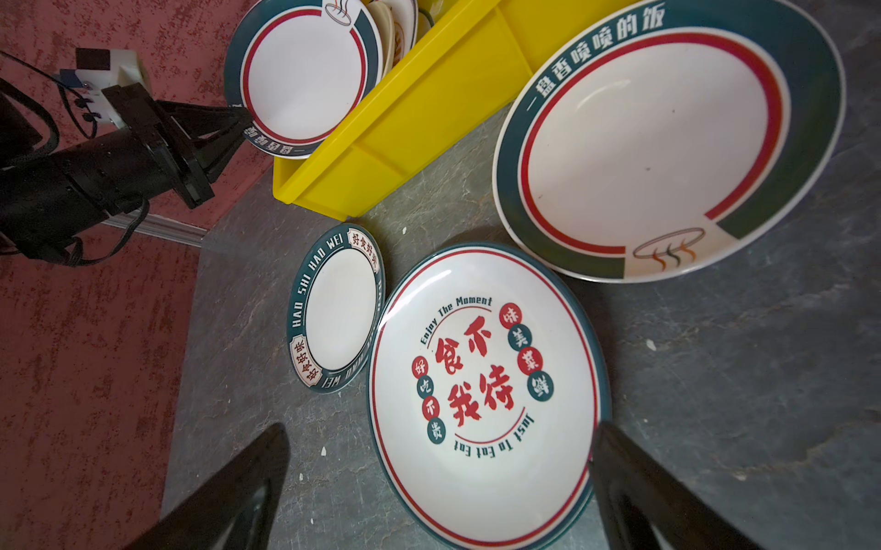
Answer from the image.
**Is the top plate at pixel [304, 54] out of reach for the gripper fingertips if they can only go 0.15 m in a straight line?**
Yes

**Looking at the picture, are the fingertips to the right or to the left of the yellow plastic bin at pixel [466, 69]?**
Left

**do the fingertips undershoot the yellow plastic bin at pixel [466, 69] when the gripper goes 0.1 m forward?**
Yes

